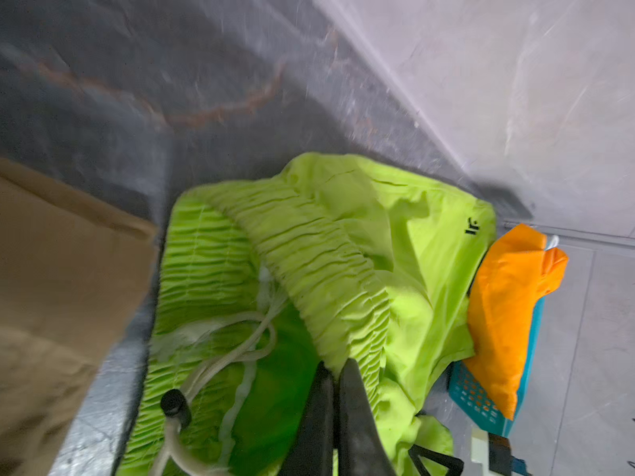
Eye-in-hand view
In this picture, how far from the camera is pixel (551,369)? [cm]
~62.7 cm

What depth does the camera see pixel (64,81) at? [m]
~0.113 m

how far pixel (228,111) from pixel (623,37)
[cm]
~26.7 cm

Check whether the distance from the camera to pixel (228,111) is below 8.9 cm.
no

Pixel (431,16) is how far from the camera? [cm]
~19.2 cm

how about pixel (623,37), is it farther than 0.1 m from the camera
yes

